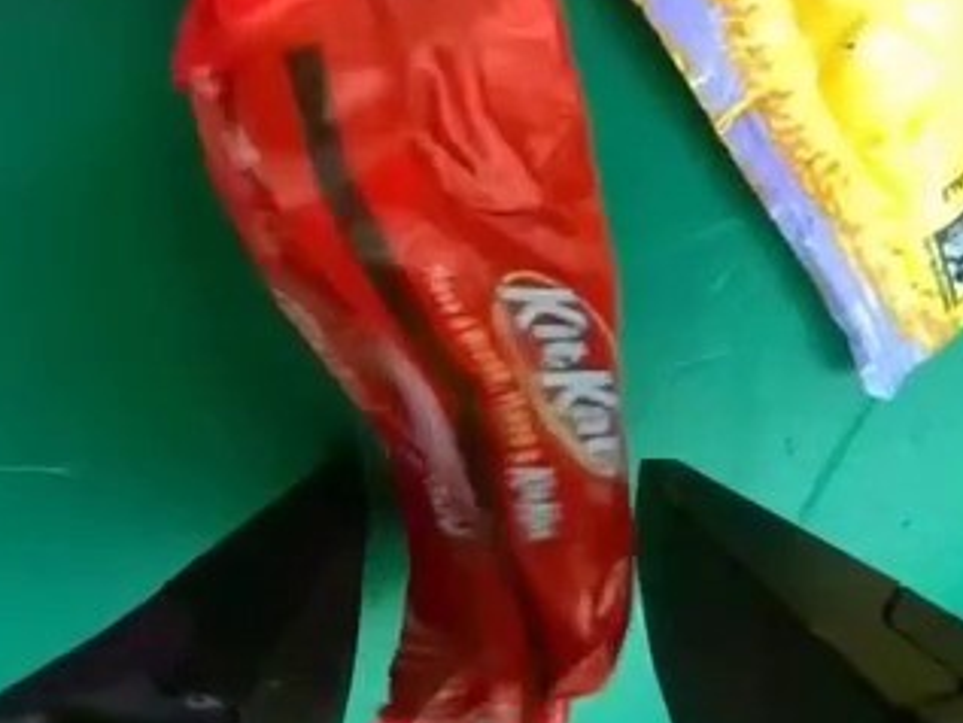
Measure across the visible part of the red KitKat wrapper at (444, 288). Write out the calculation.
Physical size ≈ 2.8 cm
Edge pixels: (292, 319), (608, 255)
Apparent size = √((608 − 292)² + (319 − 255)²) = 322 px
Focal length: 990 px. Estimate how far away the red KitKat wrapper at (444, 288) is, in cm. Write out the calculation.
Distance = focal length × physical size / apparent size = 990 × 2.8 / 322 = 8.6 cm
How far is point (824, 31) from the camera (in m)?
0.091
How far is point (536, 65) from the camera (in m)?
0.083
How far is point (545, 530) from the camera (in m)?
0.089
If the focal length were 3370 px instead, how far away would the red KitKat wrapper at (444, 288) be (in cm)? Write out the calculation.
Distance = focal length × physical size / apparent size = 3370 × 2.8 / 322 = 29.3 cm
